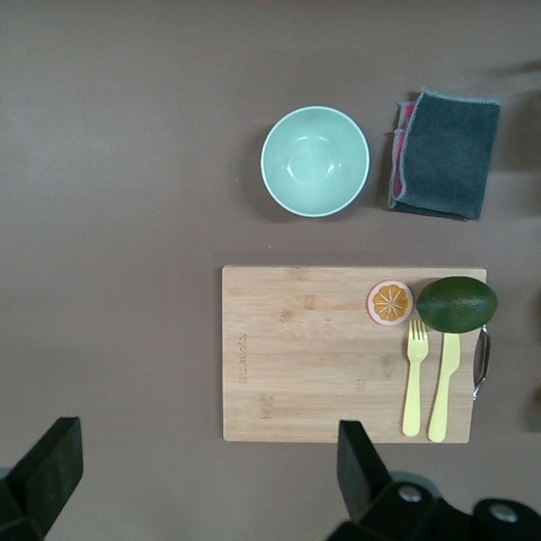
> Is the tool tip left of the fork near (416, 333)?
Yes
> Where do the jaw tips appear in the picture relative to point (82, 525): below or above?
Above
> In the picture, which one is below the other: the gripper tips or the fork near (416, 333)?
The gripper tips
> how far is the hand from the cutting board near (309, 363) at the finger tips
419 mm
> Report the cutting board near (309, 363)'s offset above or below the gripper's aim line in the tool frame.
Down: 105 mm
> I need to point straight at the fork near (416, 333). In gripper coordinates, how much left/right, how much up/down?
Right: 233 mm / down: 61 mm
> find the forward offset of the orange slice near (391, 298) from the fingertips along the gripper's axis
378 mm
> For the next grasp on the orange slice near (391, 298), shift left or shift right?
Right
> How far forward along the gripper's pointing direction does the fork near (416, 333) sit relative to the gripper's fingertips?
377 mm
